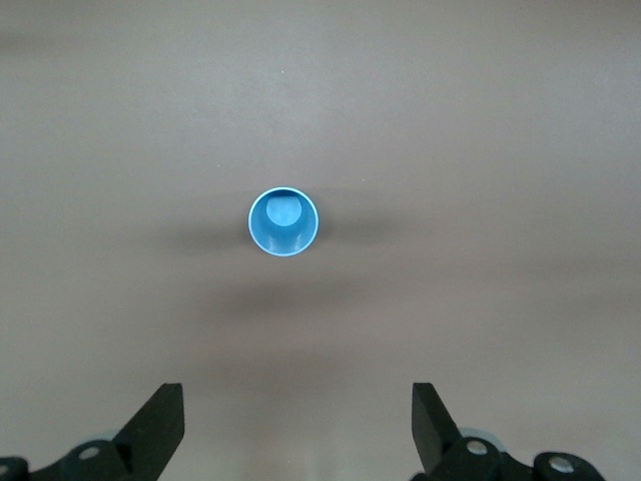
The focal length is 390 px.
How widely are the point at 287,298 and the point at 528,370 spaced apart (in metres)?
0.420

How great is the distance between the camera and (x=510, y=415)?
0.659 m

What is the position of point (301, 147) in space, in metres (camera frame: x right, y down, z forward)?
(-0.029, -0.128, 0.513)

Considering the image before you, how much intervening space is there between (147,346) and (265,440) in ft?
0.796

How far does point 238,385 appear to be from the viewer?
59.4 centimetres

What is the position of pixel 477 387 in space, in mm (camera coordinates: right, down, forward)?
(254, 235, 638)

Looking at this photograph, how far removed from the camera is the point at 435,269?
57.6 cm

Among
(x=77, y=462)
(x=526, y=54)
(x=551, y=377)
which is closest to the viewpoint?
(x=77, y=462)

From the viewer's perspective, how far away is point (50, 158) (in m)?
0.485

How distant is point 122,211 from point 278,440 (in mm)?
426

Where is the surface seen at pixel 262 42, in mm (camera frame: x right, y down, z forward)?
(-75, -249, 474)

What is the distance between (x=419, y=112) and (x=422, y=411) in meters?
0.459

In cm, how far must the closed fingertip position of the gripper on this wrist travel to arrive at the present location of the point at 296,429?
51.9

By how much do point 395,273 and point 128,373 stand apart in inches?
16.59

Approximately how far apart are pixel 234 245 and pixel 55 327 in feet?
0.919

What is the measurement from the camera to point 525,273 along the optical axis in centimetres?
59.3

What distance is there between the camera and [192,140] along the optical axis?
1.629 ft

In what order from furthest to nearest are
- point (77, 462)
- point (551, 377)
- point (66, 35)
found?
point (551, 377) > point (66, 35) > point (77, 462)

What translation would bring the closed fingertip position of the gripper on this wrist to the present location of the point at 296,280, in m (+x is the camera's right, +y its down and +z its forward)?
(-0.028, -0.012, 0.396)

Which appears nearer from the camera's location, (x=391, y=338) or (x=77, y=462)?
(x=77, y=462)

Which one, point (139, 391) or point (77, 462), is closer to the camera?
point (77, 462)

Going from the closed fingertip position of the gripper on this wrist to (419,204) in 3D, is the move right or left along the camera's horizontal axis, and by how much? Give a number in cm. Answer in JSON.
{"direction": "right", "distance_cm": 14.5}

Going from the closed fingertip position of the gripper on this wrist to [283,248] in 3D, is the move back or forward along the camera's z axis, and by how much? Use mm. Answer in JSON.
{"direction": "forward", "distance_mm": 312}

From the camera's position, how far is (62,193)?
0.497 metres

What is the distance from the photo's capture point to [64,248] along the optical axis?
51.5cm

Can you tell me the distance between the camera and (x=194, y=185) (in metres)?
0.512

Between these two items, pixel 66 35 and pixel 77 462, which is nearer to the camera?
pixel 77 462
